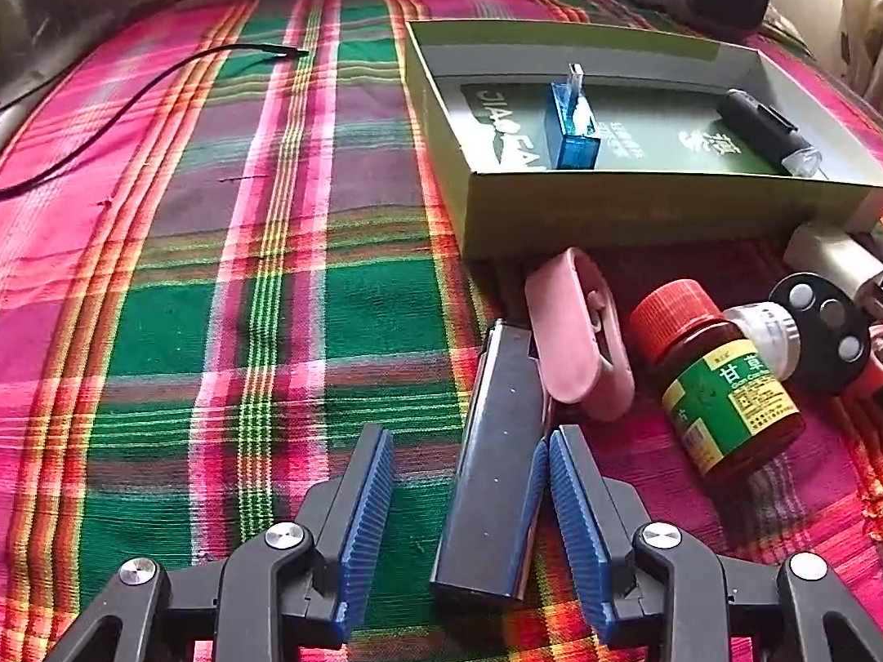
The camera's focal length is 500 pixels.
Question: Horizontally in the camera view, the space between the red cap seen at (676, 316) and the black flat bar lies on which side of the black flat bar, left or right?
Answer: right

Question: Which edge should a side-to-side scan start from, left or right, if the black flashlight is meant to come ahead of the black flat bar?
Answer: right

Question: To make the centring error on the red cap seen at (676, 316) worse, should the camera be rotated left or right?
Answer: left

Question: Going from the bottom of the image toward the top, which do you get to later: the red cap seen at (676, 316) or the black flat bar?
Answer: the red cap

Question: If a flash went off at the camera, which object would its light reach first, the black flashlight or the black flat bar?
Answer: the black flat bar

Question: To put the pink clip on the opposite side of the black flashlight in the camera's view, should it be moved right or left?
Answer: right

